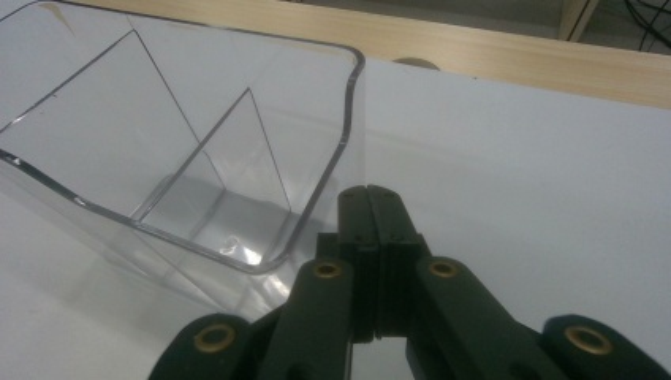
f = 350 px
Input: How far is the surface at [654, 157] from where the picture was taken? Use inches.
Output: 7.3
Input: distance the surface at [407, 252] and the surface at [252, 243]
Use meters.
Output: 0.116
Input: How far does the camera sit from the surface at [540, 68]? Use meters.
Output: 0.270
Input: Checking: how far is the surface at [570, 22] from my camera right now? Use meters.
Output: 1.297
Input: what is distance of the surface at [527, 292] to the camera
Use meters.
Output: 0.150
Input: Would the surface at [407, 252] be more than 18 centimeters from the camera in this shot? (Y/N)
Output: N
